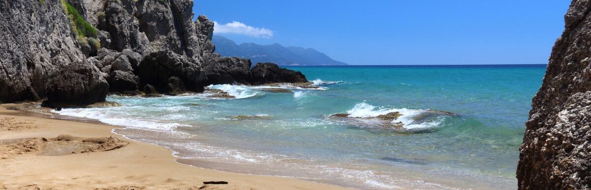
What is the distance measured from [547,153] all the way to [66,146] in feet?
27.0

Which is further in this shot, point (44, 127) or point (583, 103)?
point (44, 127)

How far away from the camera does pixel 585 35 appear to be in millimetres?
3912

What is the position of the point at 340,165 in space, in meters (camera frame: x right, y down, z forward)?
(0.85, 1.32, 8.41)

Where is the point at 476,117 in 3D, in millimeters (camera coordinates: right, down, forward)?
(7144, 877, 17688)

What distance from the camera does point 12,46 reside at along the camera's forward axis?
52.2 feet

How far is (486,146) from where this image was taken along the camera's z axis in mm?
11156

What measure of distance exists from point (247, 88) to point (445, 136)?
25616mm

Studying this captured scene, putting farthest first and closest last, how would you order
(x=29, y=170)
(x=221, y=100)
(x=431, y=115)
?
(x=221, y=100), (x=431, y=115), (x=29, y=170)

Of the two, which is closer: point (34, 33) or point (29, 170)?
point (29, 170)

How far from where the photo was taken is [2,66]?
1532 cm

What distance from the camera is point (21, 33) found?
54.9ft

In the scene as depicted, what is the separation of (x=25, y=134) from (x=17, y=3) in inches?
387

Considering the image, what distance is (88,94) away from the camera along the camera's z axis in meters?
18.2

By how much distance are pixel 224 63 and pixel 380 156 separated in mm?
34585

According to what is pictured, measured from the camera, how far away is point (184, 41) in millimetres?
51375

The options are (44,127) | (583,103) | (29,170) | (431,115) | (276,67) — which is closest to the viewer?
(583,103)

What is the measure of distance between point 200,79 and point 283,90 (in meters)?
6.55

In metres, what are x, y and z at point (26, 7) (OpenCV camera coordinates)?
(-10.69, -3.46, 17.75)

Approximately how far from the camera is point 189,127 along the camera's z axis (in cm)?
1348

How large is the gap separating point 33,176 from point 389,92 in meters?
30.1

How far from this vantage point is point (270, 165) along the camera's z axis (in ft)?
26.6

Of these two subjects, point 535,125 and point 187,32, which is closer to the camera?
point 535,125
